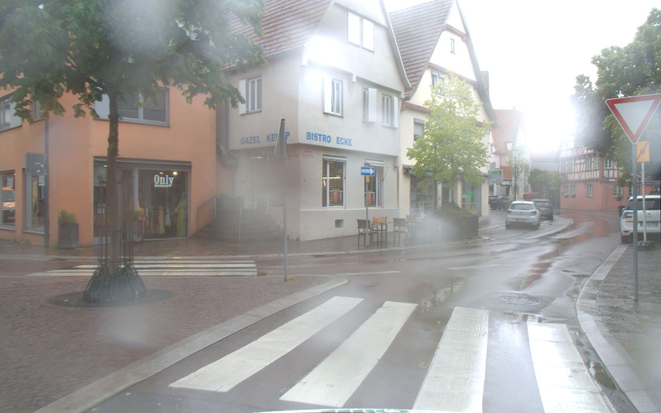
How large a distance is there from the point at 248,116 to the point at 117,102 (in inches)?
547

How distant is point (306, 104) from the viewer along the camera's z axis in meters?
20.5

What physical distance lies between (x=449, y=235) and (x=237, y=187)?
900 cm

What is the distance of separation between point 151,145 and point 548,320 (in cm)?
1646

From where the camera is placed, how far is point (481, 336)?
264 inches

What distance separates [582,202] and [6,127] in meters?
61.6

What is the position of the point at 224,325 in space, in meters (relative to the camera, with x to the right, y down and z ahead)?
(-1.33, 1.40, 6.66)

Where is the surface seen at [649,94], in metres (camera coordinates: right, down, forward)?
(4.98, -1.64, 8.82)

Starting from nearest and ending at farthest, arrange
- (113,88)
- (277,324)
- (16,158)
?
(16,158), (277,324), (113,88)

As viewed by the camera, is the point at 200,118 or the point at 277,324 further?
the point at 200,118

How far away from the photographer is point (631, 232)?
19.3m

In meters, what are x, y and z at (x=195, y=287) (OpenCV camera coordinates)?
(-2.48, 1.42, 9.80)

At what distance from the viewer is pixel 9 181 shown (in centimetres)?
361

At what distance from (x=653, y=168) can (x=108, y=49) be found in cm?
4100

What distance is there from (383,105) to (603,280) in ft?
49.7

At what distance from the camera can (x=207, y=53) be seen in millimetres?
8089

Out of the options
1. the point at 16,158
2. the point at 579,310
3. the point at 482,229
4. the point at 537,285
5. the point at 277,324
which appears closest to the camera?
the point at 16,158

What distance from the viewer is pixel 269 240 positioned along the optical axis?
20190 millimetres

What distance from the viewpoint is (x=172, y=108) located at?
21.0 m

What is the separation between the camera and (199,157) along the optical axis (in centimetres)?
2186

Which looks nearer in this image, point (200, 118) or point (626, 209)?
point (626, 209)

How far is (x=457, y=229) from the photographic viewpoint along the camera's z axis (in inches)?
863

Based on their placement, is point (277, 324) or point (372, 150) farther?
point (372, 150)
